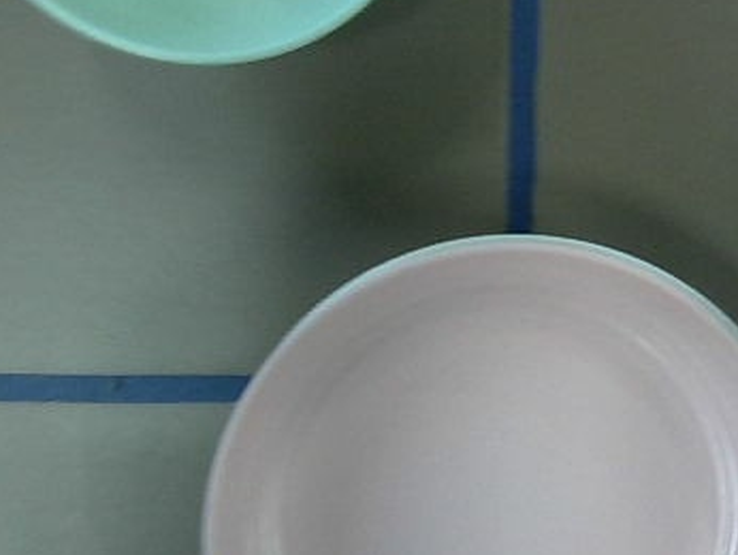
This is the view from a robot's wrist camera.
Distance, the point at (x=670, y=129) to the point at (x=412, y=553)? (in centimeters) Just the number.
17.9
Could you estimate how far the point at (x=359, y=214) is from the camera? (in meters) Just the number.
0.350
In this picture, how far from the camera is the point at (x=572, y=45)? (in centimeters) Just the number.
33.4
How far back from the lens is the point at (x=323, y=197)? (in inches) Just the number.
13.7
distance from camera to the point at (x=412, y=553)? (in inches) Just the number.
14.3
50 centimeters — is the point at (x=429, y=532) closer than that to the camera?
yes
